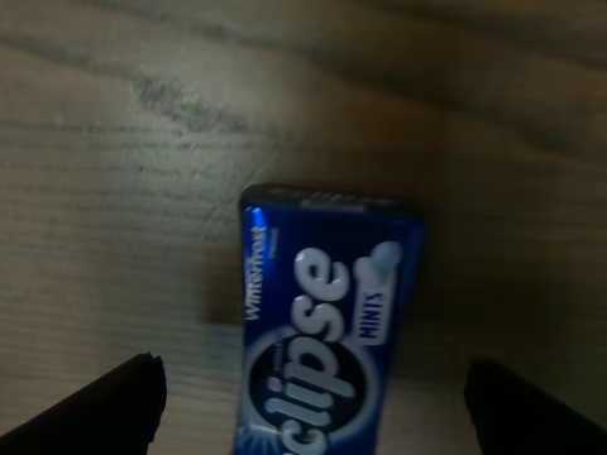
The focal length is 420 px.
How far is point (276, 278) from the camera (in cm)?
8.3
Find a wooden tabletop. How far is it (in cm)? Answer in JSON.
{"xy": [57, 177], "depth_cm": 10.3}
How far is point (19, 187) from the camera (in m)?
0.104
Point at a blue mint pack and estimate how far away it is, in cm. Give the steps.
Position in the image: (329, 315)
Edges: (244, 318), (399, 322)
Apparent size = √((399 - 244)² + (322 - 318)²) = 155 px
Physical size ≈ 3.2 cm
Depth = focal length · physical size / apparent size = 420 · 3.2 / 155 = 8.7 cm
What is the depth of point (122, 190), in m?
0.103
